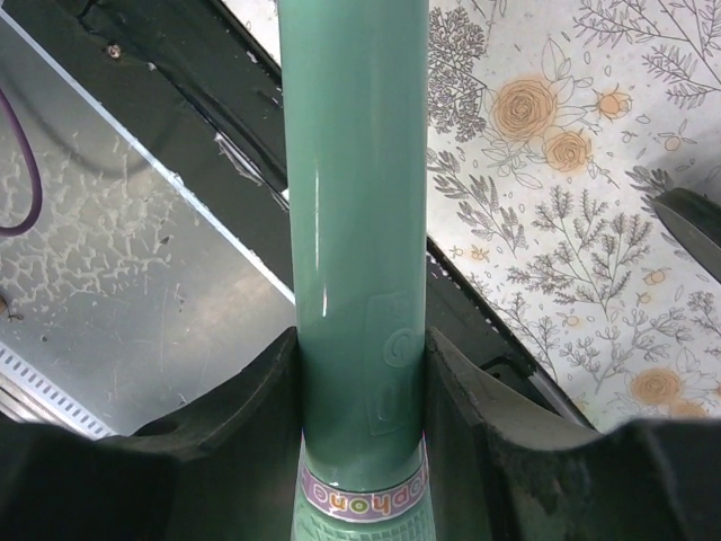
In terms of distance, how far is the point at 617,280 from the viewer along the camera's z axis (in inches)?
14.34

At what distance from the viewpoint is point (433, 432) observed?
11.0cm

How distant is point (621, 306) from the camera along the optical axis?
37.4 centimetres

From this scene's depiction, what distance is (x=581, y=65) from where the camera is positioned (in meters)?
0.302

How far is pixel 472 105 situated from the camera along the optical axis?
32.7 cm

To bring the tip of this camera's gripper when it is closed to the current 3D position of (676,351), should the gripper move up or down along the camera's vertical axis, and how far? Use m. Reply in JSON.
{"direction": "down", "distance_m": 0.044}

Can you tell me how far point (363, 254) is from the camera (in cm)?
10.9

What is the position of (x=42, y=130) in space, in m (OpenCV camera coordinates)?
(-0.267, -0.118, 0.409)

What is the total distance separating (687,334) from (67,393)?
64.7 cm

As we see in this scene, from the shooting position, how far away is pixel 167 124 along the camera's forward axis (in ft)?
1.245

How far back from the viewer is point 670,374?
15.50 inches

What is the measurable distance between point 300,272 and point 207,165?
0.305 meters

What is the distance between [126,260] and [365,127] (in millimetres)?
420

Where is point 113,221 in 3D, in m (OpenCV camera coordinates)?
(-0.222, -0.044, 0.439)

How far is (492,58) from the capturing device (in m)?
0.311

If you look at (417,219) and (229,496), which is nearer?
(229,496)

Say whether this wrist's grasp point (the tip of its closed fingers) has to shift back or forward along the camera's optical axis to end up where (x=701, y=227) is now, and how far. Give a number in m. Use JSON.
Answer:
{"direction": "forward", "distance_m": 0.104}

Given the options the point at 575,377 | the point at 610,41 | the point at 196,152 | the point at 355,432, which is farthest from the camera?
the point at 575,377

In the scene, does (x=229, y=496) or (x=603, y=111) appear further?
(x=603, y=111)

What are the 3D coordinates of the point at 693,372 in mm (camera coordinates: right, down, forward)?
(270, 83, 387)

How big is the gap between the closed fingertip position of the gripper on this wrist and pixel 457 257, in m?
0.248

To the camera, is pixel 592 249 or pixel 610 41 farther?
pixel 592 249

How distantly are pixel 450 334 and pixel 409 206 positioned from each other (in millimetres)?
324

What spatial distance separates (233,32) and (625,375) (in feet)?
1.330

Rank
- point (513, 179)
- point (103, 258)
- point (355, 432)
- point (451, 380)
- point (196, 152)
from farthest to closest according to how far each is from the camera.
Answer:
point (103, 258) > point (196, 152) > point (513, 179) > point (355, 432) > point (451, 380)

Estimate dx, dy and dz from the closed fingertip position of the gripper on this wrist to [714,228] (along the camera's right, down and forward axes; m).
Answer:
(0.183, -0.042, 0.100)

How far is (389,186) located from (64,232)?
0.451 metres
